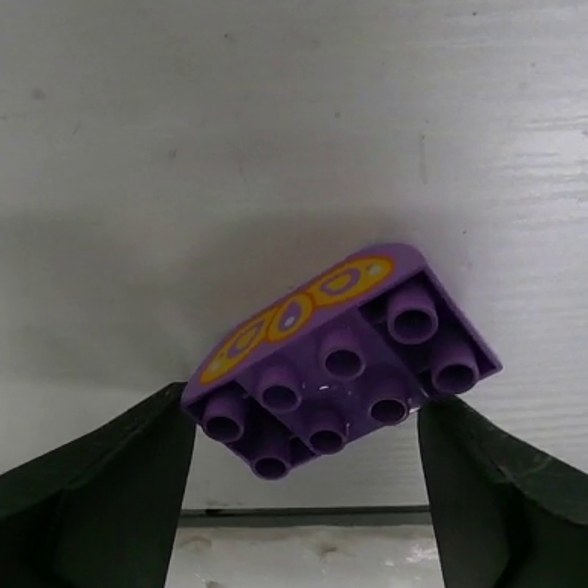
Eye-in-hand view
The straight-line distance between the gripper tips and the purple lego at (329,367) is 4.2 centimetres.
